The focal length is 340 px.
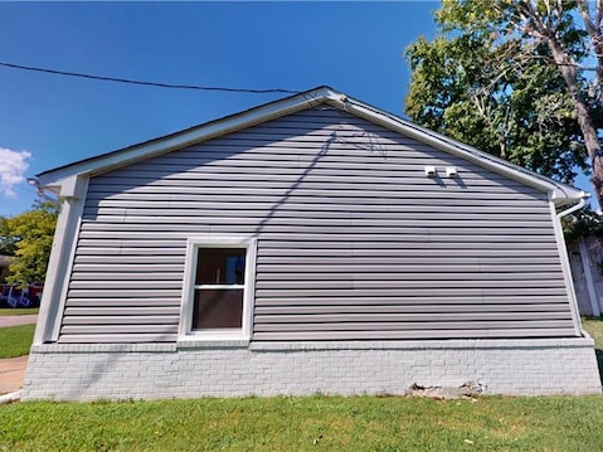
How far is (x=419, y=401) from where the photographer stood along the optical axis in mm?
4500

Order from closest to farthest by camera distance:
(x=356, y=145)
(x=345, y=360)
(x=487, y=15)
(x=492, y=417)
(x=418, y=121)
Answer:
(x=492, y=417) < (x=345, y=360) < (x=356, y=145) < (x=487, y=15) < (x=418, y=121)

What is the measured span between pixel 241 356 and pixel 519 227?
15.8ft

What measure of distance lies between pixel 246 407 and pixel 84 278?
2913mm

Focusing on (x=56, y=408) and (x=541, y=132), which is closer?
(x=56, y=408)

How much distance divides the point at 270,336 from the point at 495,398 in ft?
10.8

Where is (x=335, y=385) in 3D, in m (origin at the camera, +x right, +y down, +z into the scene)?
(0.49, 2.27, 4.81)

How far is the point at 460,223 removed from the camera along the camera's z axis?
540 cm

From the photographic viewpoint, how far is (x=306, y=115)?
5929 millimetres

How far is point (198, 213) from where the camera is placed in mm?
5339

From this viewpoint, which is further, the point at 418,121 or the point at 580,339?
the point at 418,121

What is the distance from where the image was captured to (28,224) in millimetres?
31046

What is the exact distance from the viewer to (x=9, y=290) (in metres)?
35.8

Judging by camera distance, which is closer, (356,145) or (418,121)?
(356,145)

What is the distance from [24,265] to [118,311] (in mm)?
33557

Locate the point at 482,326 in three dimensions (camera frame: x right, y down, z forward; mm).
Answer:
(2753, 1525, 4995)

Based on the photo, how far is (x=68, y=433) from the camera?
3.73 m

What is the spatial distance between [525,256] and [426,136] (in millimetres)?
2524

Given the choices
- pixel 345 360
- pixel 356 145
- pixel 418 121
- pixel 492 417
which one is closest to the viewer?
pixel 492 417

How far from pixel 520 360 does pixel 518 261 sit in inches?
59.0

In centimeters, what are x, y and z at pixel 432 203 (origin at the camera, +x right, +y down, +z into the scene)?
(217, -38, 548)

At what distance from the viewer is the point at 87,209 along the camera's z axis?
530 cm

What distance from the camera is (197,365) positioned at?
15.9 feet
